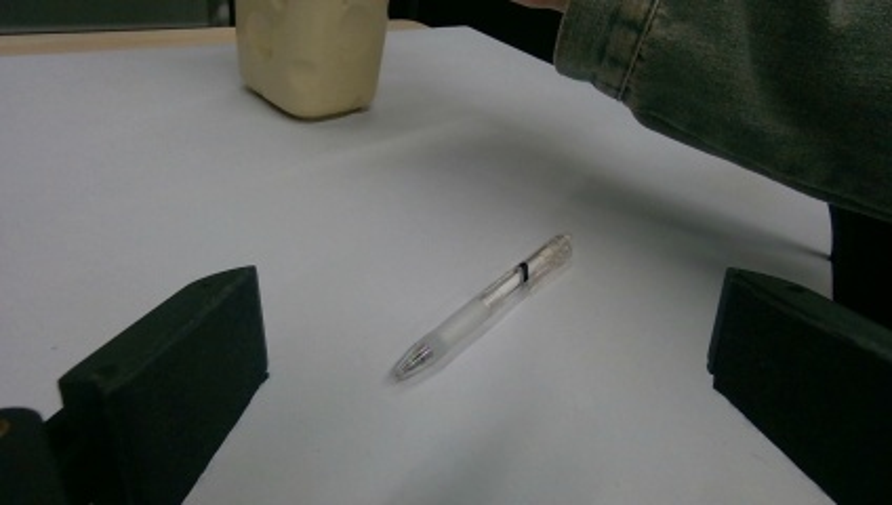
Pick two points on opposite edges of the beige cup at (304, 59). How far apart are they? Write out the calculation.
Actual span ≈ 9.9 cm
Edge pixels: (238, 59), (379, 59)
Span in the image = 379 - 238 = 141 px
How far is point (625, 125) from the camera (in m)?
0.483
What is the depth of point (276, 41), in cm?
29.1
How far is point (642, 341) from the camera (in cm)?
23.4
